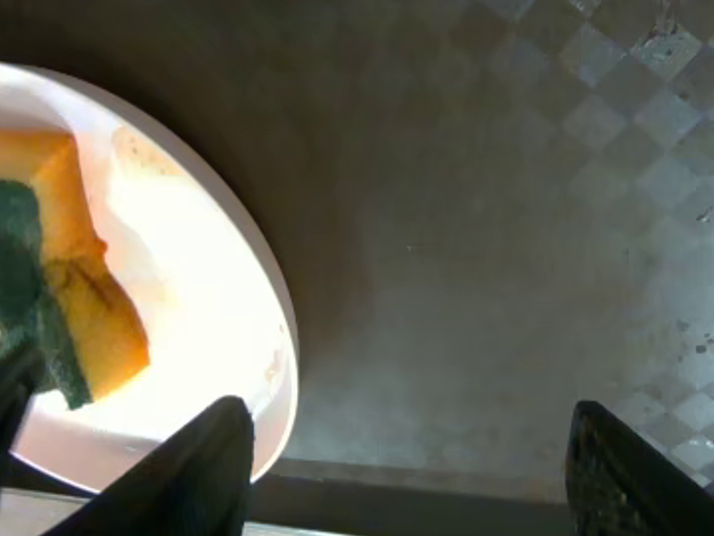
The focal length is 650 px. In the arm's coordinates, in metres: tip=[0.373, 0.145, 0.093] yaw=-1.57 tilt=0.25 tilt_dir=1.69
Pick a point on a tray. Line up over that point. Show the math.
Tray: pixel (439, 28)
Going straight down, the gripper lands at: (494, 168)
Offset right in the image ~ -0.017 m
Offset up in the image ~ 0.038 m
Image right, in the arm's axes = (cos(yaw), sin(yaw)) = (cos(-1.57), sin(-1.57)) = (0.001, -1.000)
Image up, in the arm's axes = (-sin(yaw), cos(yaw)) = (1.000, 0.001)
Move = offset right * image right + offset up * image up = -0.017 * (0.001, -1.000) + 0.038 * (1.000, 0.001) = (0.038, 0.017) m
Target = tip + move = (0.373, 0.145) + (0.038, 0.017) = (0.411, 0.162) m
Distance to move = sqrt(0.038**2 + 0.017**2) = 0.042 m
Lined up already (within 0.02 m)? 0.042 >= 0.02, so no
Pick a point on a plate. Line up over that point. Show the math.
Plate: pixel (193, 265)
Going straight down, the gripper lands at: (494, 168)
Offset right in the image ~ -0.103 m
Offset up in the image ~ -0.049 m
Image right, in the arm's axes = (cos(yaw), sin(yaw)) = (cos(-1.57), sin(-1.57)) = (0.001, -1.000)
Image up, in the arm's axes = (-sin(yaw), cos(yaw)) = (1.000, 0.001)
Move = offset right * image right + offset up * image up = -0.103 * (0.001, -1.000) + (-0.049) * (1.000, 0.001) = (-0.049, 0.103) m
Target = tip + move = (0.373, 0.145) + (-0.049, 0.103) = (0.324, 0.248) m
Distance to move = sqrt((-0.049)**2 + 0.103**2) = 0.114 m
Lined up already (within 0.02 m)? 0.114 >= 0.02, so no
